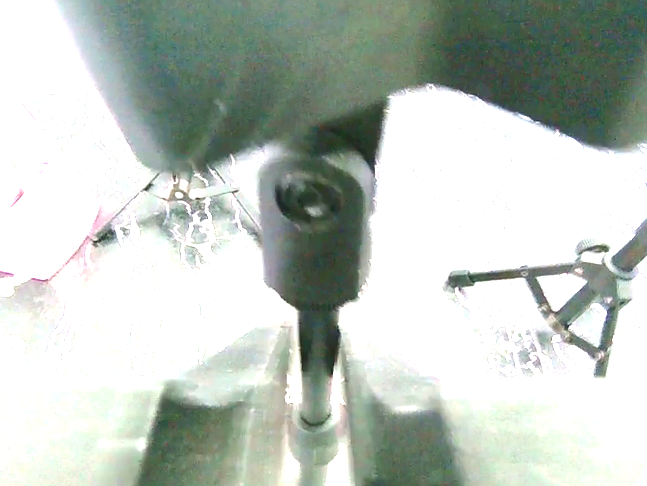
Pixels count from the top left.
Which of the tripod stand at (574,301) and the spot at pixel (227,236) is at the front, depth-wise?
tripod stand at (574,301)
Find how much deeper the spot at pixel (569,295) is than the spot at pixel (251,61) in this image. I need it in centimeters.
34.4
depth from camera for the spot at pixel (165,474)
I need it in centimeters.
3.1
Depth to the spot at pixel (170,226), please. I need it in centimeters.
40.7
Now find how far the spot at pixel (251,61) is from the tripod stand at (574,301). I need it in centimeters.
35.1
